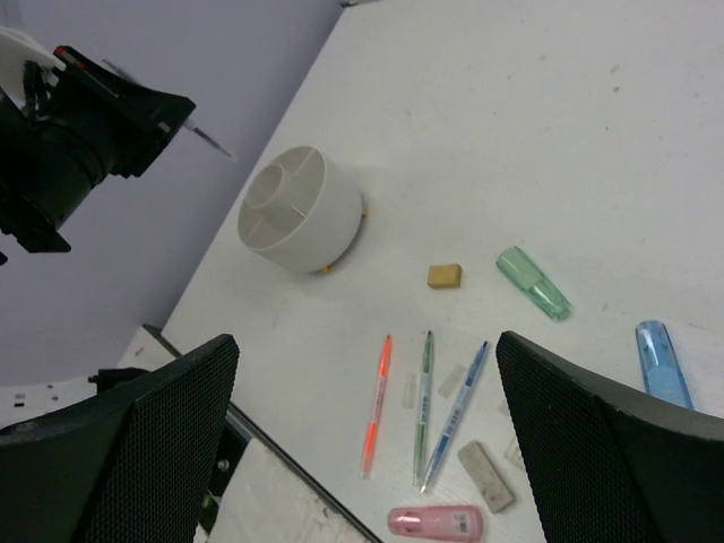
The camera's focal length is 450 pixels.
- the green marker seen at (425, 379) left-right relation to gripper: right
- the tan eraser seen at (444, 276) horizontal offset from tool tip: right 76 millimeters
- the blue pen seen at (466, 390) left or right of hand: right
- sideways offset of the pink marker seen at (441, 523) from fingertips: right 59 millimeters
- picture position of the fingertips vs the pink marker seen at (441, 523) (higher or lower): higher
